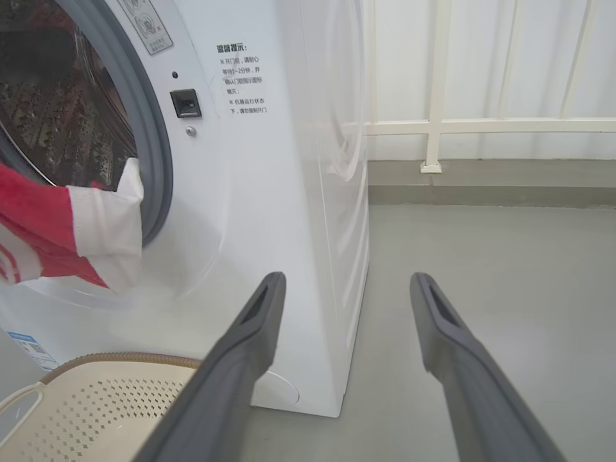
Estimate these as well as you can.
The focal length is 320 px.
**Question:** Checking: how far is the spot at column 551, row 414 from my camera right now? In metres, please. Round it.
**Answer:** 0.42 metres.

**Question:** Depth to the spot at column 29, row 383, please. In metres, please. Round it.
**Answer:** 0.63 metres.

**Question:** farther from camera: the spot at column 264, row 237 than the spot at column 511, row 133? Reply YES or NO.
**Answer:** NO.

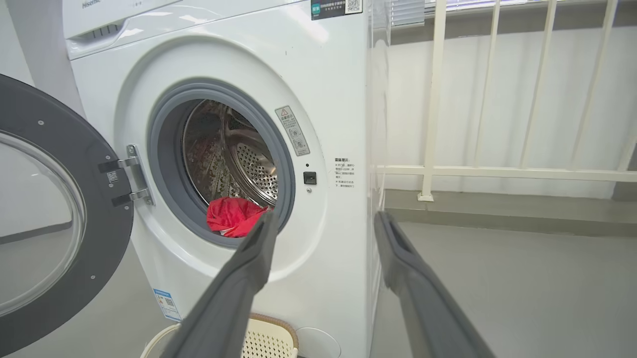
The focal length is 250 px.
**Question:** Checking: how far is the spot at column 555, row 182 from my camera right now? In metres, please. Round it.
**Answer:** 1.13 metres.

**Question:** Depth to the spot at column 548, row 286, please. In metres, please. Round it.
**Answer:** 0.73 metres.

**Question:** farther from camera: the spot at column 539, row 78 than the spot at column 465, row 163? Reply YES or NO.
**Answer:** NO.

